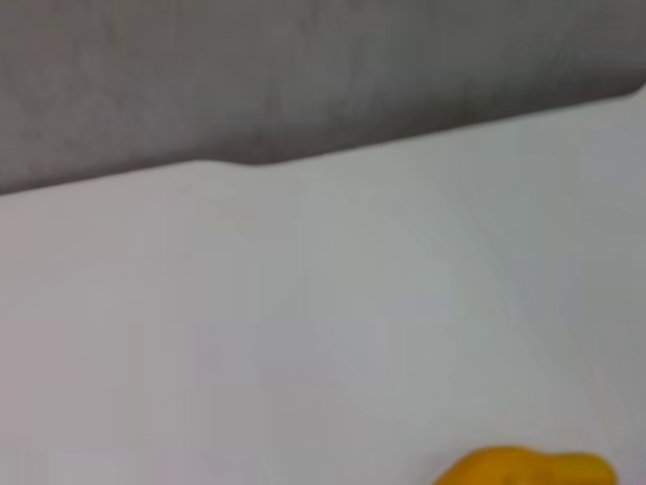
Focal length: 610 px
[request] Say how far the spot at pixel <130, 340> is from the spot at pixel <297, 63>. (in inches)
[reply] I get 8.7 inches.
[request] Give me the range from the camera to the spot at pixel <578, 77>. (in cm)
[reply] Looks like 49.4 centimeters.
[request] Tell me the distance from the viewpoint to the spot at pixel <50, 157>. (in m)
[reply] 0.453 meters.
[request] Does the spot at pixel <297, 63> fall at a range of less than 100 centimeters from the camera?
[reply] Yes
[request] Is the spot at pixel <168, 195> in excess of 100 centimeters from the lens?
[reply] No
